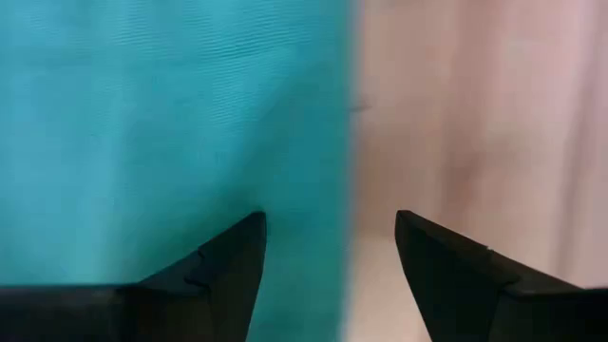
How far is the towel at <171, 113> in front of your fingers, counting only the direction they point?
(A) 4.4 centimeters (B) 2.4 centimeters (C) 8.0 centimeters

B

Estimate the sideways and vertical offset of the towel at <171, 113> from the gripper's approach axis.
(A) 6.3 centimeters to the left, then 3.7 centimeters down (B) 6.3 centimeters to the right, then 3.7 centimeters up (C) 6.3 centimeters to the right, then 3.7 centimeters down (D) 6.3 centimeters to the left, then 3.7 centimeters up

D

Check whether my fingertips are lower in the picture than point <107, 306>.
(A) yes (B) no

B

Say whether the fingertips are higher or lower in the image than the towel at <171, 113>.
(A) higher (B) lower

B

